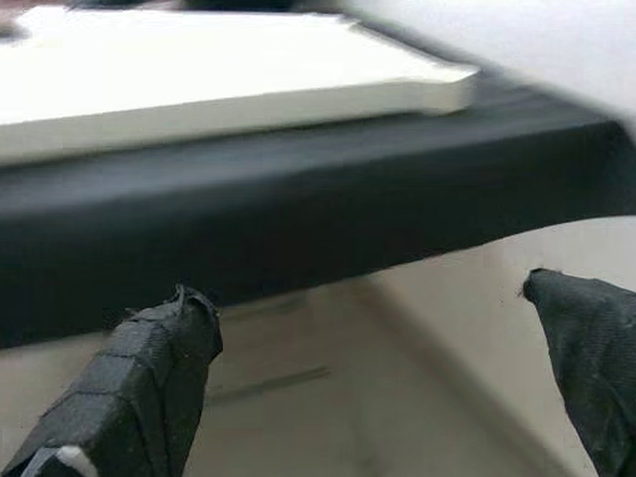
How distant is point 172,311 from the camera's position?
9.0 cm

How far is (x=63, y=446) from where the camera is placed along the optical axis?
6.1cm

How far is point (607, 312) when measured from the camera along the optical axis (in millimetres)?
77

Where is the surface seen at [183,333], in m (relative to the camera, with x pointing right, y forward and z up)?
(-0.022, 0.087, -0.016)

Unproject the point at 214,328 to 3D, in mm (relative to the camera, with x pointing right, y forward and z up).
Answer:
(-20, 103, -18)

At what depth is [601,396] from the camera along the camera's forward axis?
0.077m

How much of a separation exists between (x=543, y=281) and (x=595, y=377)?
0.92 inches

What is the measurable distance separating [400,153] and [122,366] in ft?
1.105

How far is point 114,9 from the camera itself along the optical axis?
0.834 m

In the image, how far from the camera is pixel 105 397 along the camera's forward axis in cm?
6.9

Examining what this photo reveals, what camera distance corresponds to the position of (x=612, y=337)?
0.247ft

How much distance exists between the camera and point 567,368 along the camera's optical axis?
0.288ft

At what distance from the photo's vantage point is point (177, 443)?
8.4 centimetres

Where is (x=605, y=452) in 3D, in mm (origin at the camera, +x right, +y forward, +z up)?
(45, 76, -33)

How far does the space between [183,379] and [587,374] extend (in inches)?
2.64
